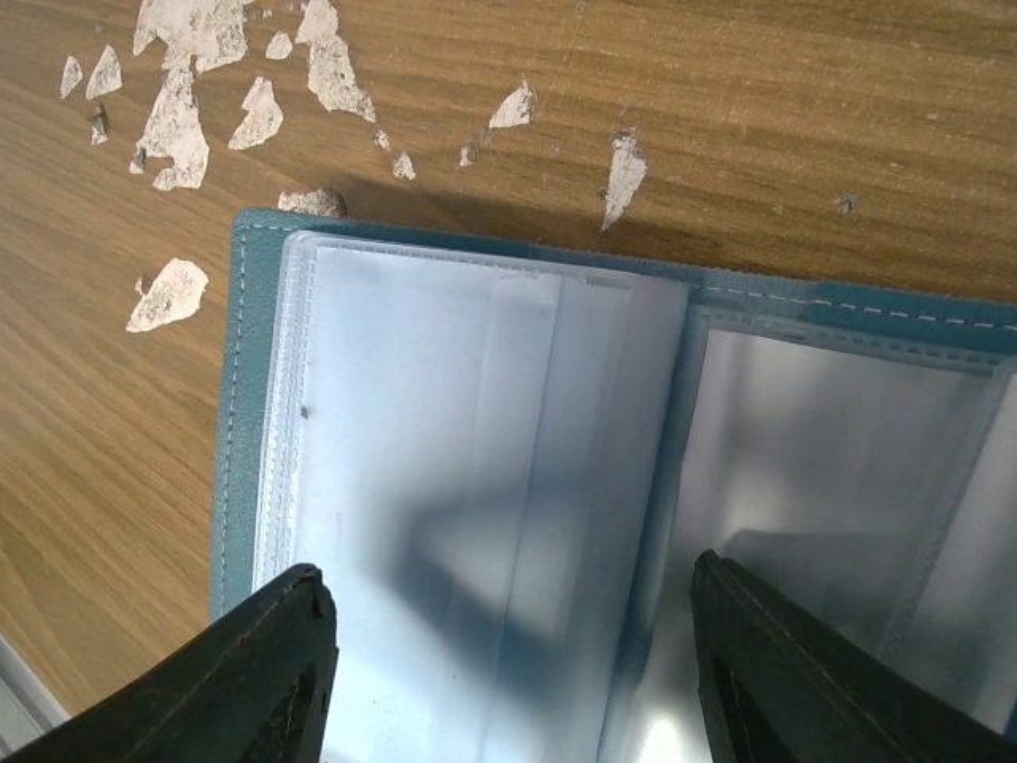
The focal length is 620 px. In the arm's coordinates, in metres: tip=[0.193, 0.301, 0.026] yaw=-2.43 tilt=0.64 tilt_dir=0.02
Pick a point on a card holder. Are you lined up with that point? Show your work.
Card holder: at (477, 479)
Spot straight below the gripper: (514, 597)
Offset right in the picture ≈ -0.004 m
Offset up in the picture ≈ 0.019 m
Picture right, in the arm's axes = (cos(yaw), sin(yaw)) = (cos(-2.43), sin(-2.43)) = (-0.757, -0.653)
Picture up, in the arm's axes = (-sin(yaw), cos(yaw)) = (0.653, -0.757)
Move = offset right · picture right + offset up · picture up = -0.004 · (-0.757, -0.653) + 0.019 · (0.653, -0.757) = (0.015, -0.012) m
Target = tip + move = (0.193, 0.301) + (0.015, -0.012) = (0.208, 0.289) m
Length of the move = √(0.015² + (-0.012)²) = 0.019 m
Lined up (within 0.02 m)? 0.019 < 0.02, so yes
